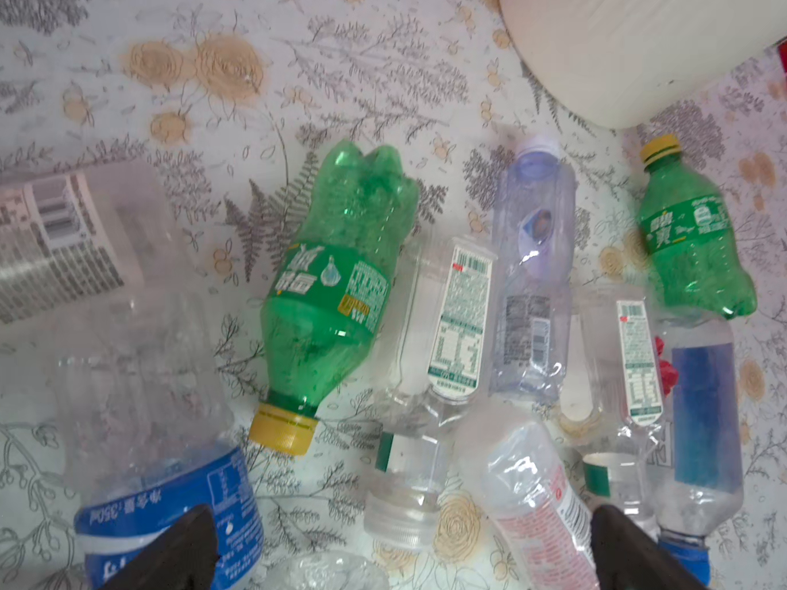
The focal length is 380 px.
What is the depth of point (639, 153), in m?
0.40
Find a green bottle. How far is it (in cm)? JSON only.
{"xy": [332, 284], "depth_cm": 18.6}
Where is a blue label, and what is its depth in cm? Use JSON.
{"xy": [141, 514], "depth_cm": 14.2}
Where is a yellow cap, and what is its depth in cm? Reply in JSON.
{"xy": [282, 430], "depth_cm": 18.2}
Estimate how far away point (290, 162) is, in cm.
25.4
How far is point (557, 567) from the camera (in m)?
0.21
